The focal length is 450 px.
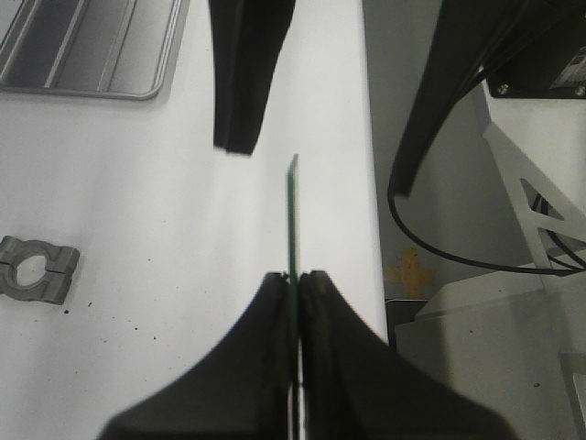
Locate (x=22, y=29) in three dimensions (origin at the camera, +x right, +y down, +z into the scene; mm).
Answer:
(-250, -157, 417)

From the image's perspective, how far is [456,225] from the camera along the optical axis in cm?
118.8

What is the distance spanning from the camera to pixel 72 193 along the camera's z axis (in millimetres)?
343

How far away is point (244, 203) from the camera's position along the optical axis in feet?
1.136

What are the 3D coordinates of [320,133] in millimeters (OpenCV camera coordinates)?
(22, -56, 383)

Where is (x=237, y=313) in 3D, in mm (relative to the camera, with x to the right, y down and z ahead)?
(-38, 77, 305)

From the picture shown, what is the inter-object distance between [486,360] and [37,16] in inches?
27.13

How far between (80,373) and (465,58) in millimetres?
283

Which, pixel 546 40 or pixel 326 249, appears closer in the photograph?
pixel 326 249

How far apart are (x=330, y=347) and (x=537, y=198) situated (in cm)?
44.3

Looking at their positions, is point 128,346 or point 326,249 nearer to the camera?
point 128,346

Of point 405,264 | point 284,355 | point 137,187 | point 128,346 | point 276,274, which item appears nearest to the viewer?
point 284,355

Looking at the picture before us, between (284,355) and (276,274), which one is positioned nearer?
(284,355)

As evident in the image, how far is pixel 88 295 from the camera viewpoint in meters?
0.306

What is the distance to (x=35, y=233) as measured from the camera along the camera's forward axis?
0.325 meters

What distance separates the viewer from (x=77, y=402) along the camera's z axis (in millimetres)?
274

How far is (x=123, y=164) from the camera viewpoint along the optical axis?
35.8 centimetres

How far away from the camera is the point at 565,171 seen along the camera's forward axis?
386 millimetres

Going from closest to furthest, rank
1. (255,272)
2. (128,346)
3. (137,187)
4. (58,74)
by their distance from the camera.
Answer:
1. (128,346)
2. (255,272)
3. (137,187)
4. (58,74)

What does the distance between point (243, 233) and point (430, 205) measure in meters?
0.973

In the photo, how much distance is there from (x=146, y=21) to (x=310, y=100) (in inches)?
7.05

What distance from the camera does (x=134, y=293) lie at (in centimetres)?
30.8

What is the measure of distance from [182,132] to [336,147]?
129 millimetres
